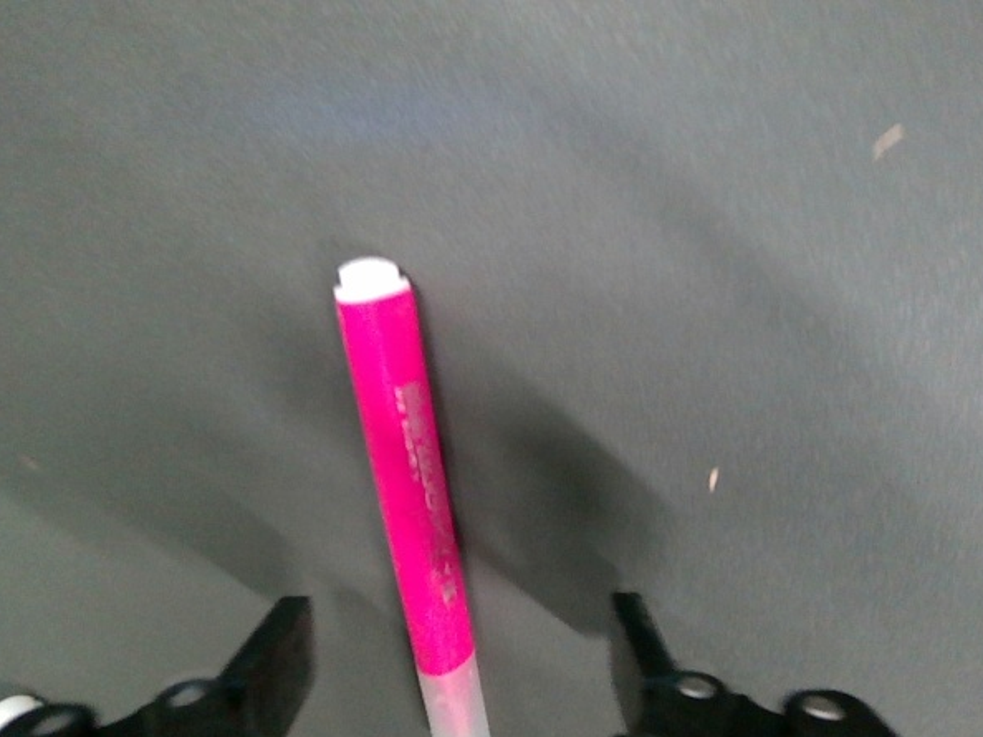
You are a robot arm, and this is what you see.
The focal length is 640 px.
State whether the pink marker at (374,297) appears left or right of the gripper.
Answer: left
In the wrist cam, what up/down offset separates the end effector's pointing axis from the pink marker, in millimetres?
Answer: 86 mm up
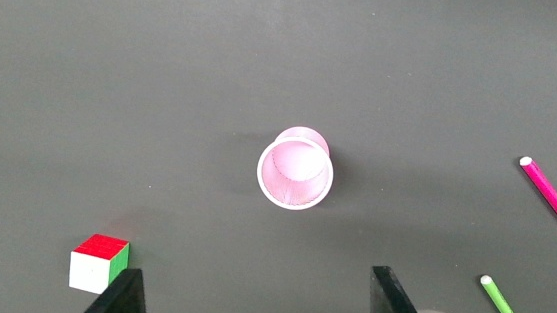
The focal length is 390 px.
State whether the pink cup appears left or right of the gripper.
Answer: right
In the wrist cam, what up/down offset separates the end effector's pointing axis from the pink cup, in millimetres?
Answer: 1 mm up
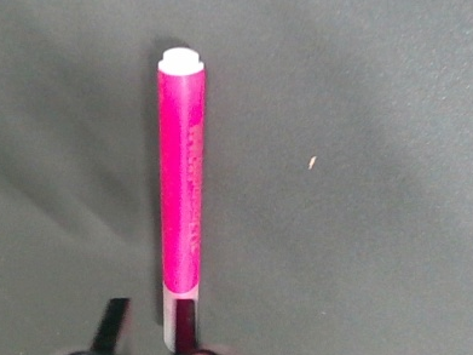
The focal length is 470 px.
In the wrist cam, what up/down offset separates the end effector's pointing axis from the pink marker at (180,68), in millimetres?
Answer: 96 mm up
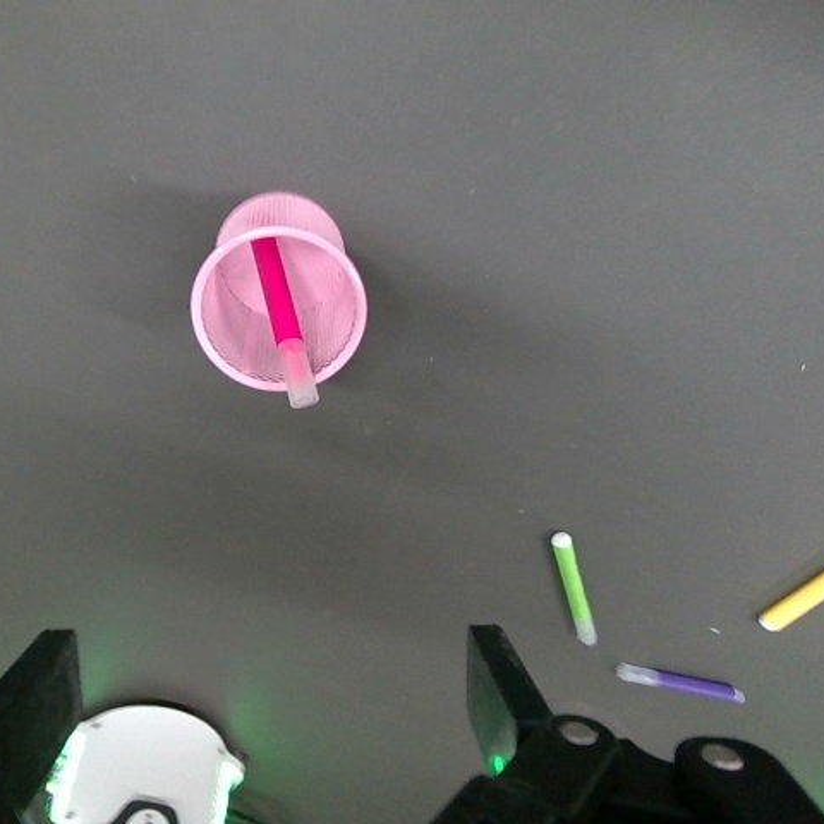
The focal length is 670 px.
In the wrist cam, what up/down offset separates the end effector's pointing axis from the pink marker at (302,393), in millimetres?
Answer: 60 mm up
